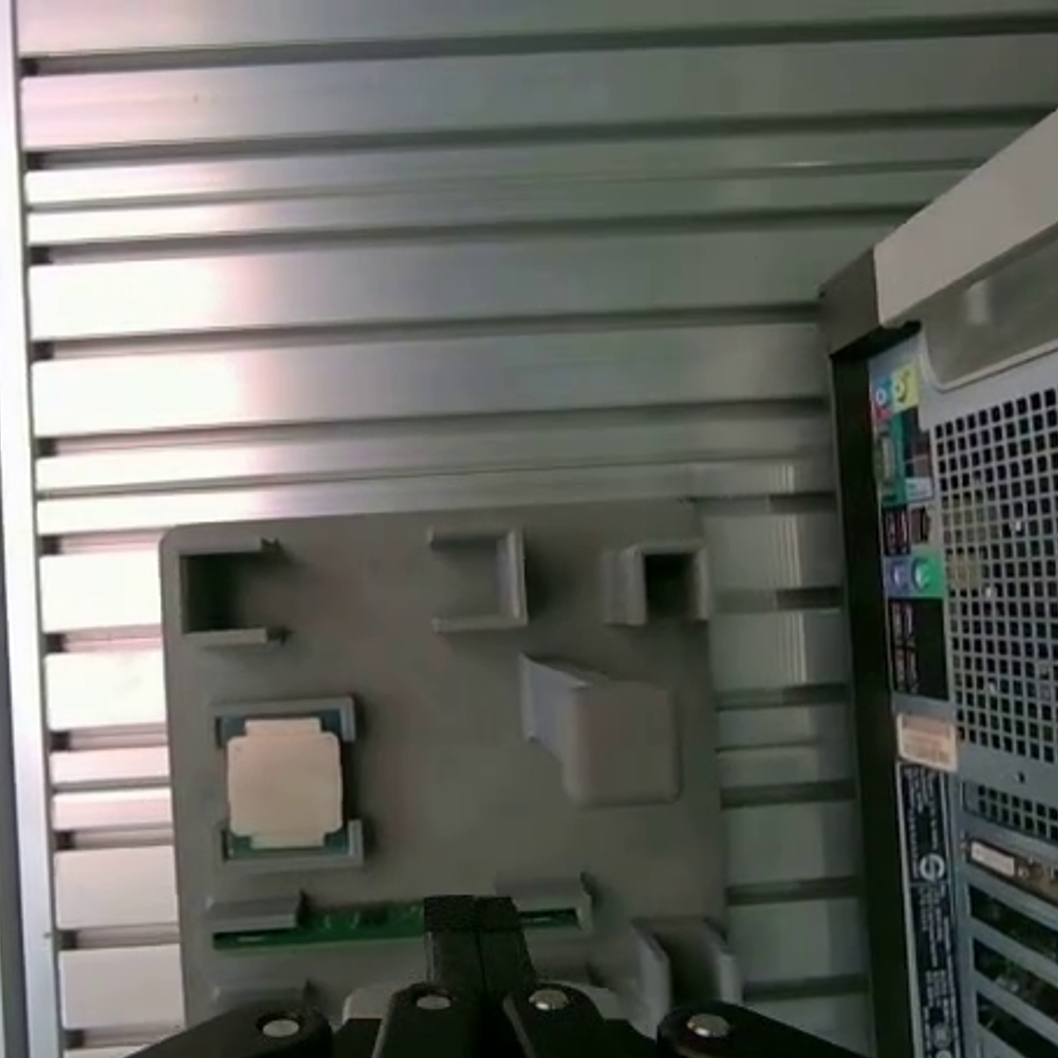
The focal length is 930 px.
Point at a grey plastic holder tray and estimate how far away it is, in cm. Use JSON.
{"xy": [502, 662], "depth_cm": 37.0}
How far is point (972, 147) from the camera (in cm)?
38.6
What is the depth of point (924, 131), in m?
0.387
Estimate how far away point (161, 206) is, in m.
0.381
